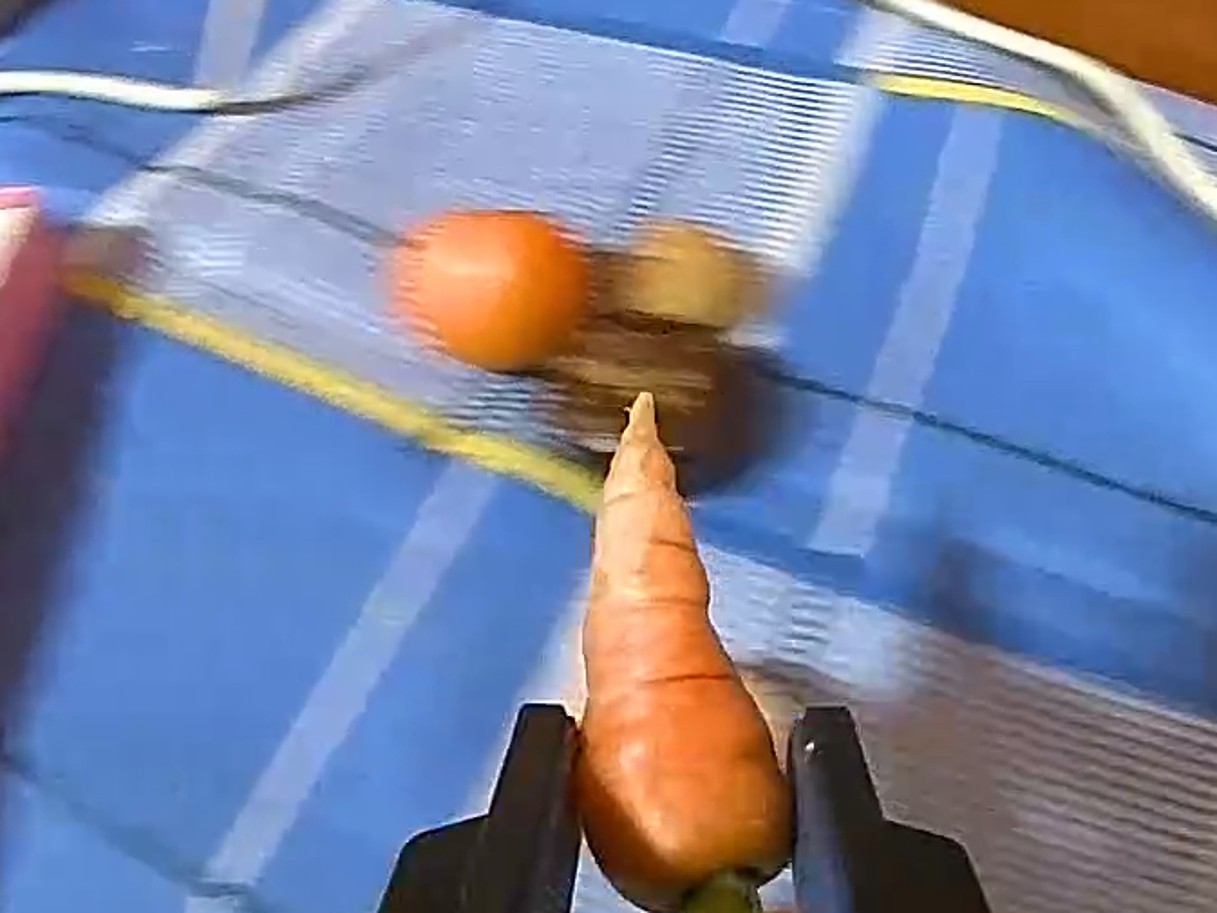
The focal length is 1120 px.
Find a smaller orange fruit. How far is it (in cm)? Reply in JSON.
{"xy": [489, 284], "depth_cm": 22.8}
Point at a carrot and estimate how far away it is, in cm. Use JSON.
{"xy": [680, 781], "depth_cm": 11.2}
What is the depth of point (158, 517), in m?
0.221
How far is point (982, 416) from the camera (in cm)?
24.6
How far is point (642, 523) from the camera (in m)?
0.144
